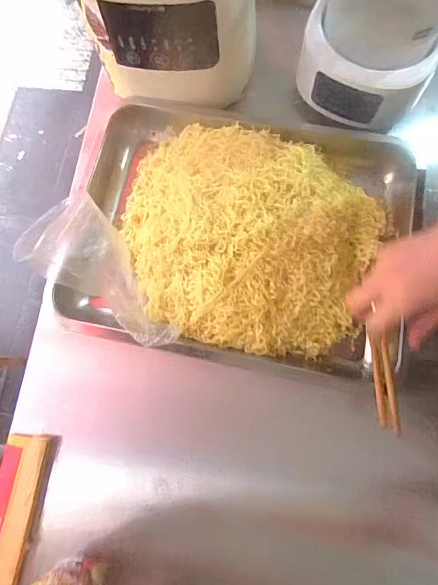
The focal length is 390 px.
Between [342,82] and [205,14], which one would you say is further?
[342,82]

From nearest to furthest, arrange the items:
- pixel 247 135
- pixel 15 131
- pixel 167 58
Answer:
pixel 167 58 → pixel 247 135 → pixel 15 131

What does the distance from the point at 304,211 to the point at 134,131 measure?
0.251 meters

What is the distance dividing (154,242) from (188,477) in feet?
6.244

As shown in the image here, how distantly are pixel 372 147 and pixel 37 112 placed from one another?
4.986 ft

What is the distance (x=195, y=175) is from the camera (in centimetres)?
42.7

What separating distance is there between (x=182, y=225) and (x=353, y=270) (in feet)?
0.660

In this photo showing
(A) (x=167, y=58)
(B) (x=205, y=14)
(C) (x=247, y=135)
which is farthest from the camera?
(C) (x=247, y=135)

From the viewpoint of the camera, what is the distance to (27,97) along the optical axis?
4.949ft

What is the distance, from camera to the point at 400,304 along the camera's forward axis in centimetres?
31.3

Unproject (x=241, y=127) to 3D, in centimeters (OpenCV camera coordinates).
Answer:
(3.0, -20.5, 44.8)

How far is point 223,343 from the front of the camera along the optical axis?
1.386 feet

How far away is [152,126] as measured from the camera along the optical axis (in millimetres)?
488

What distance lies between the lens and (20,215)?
5.169 feet

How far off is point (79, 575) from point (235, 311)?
0.932 feet

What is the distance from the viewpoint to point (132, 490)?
1.894 meters

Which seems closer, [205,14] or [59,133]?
[205,14]

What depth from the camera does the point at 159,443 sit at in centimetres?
203.7

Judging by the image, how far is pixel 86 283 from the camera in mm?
449

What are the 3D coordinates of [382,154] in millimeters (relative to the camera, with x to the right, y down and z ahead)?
(199, -171, 439)

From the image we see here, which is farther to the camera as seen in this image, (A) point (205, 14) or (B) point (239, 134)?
(B) point (239, 134)

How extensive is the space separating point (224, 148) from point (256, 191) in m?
0.069

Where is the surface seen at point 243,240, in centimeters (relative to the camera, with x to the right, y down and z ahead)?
(2.8, -6.1, 40.6)
